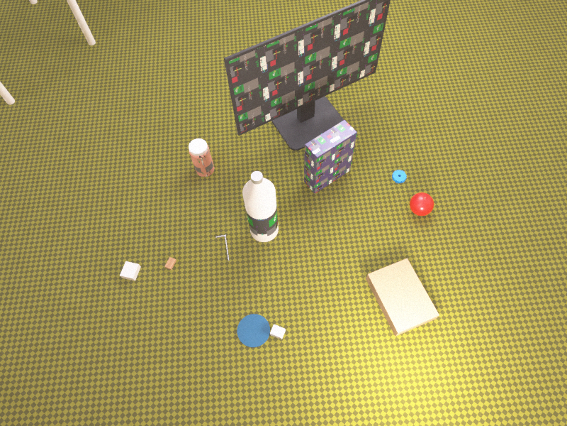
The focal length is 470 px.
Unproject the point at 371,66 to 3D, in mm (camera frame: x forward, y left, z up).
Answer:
(1566, -290, 485)

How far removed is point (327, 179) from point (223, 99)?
1.684 ft

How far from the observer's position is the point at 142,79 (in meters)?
1.76

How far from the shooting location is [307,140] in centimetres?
160.5

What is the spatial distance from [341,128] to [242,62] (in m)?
0.34

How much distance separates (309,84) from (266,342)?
2.580ft

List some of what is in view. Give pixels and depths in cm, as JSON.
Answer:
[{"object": "bottle", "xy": [261, 207], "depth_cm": 124.8}, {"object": "jar", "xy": [201, 157], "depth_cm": 145.8}, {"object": "box", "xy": [329, 156], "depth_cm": 137.9}, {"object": "monitor", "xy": [305, 72], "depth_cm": 141.8}]

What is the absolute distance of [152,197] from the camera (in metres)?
1.53

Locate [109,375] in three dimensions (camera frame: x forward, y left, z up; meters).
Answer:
(1.277, 0.470, -0.439)

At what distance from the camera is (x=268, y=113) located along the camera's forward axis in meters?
1.49

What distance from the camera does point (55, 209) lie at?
1.52 m

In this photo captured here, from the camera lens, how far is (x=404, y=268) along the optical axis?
1352mm

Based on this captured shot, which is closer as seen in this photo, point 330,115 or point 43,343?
point 43,343

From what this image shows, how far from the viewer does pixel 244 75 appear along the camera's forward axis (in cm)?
129.7

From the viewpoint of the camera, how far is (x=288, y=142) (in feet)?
5.26

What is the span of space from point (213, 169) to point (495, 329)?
38.32 inches

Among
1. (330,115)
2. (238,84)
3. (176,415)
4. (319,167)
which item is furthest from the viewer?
(330,115)

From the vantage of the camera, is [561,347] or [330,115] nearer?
[561,347]
